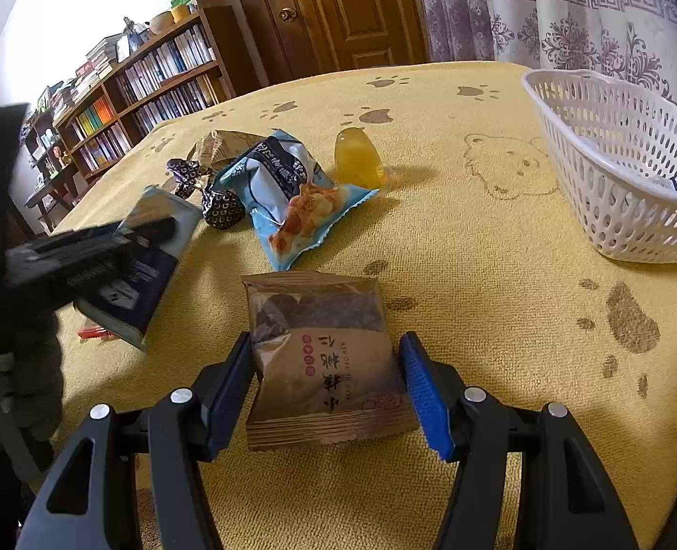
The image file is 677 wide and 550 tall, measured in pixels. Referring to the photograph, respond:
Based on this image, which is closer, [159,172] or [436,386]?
[436,386]

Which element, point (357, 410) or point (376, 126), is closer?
point (357, 410)

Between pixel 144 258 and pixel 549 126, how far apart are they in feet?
0.851

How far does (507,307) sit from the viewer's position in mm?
125

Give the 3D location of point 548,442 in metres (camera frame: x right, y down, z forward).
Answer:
(0.054, 0.044, 0.052)

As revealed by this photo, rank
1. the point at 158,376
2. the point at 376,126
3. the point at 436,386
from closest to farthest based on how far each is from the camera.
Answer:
the point at 436,386 → the point at 158,376 → the point at 376,126

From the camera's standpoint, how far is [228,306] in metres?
0.165

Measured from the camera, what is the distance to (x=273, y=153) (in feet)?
0.584

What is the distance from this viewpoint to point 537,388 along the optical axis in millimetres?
97

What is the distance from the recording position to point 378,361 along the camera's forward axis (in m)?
0.109

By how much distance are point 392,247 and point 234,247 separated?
0.108m

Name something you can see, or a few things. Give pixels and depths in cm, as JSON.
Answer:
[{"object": "brown snack pouch", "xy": [324, 357], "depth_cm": 10.5}]

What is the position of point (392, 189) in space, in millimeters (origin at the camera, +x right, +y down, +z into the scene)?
(38, -59, 199)

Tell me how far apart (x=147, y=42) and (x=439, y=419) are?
1620 mm

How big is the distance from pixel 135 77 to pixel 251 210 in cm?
165.0

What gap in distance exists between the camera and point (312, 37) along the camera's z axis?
100.1 cm

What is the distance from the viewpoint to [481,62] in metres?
0.353

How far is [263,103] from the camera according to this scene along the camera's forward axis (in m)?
0.427
